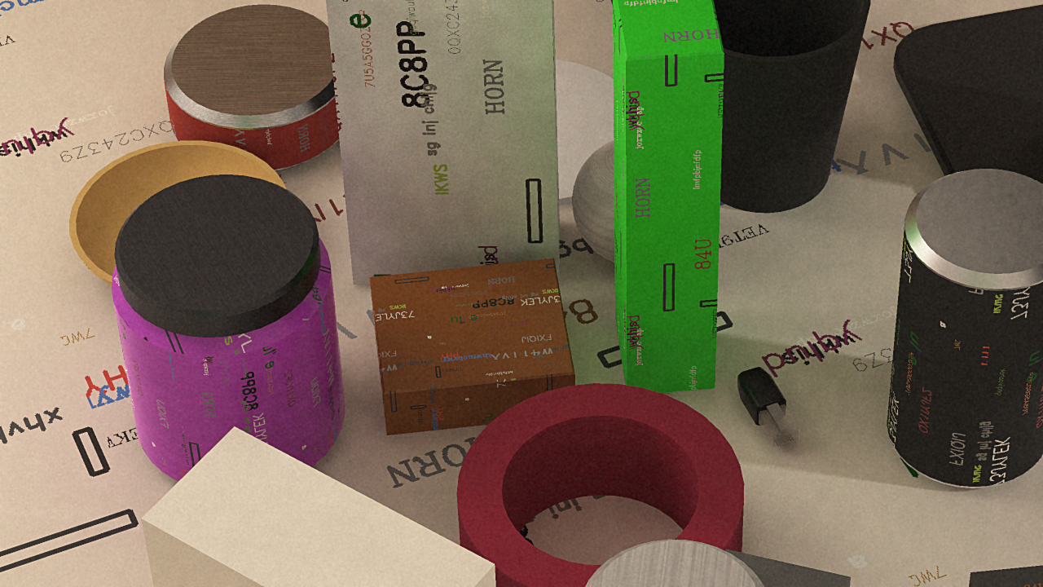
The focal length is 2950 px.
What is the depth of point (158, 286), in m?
1.14
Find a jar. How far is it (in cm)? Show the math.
Location: (227, 321)
Edges: (210, 175), (236, 427)
Span in the image = sqrt((236 - 210)^2 + (427 - 175)^2) = 253 px
Real span: about 10.2 cm
Depth = focal length * real span / span in the image = 2950 * 10.2 / 253 = 118.9 cm
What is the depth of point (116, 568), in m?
1.18
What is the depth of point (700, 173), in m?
1.15
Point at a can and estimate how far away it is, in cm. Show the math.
Location: (970, 330)
Edges: (964, 171), (964, 487)
Span in the image = 487 - 171 = 316 px
Real span: about 13.2 cm
Depth = focal length * real span / span in the image = 2950 * 13.2 / 316 = 123.2 cm
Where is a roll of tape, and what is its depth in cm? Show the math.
Location: (594, 461)
Edges: (458, 512), (733, 452)
Span in the image = sqrt((733 - 458)^2 + (512 - 452)^2) = 281 px
Real span: about 11.0 cm
Depth = focal length * real span / span in the image = 2950 * 11.0 / 281 = 115.5 cm
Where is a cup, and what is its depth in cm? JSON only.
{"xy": [784, 96], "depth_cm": 124.8}
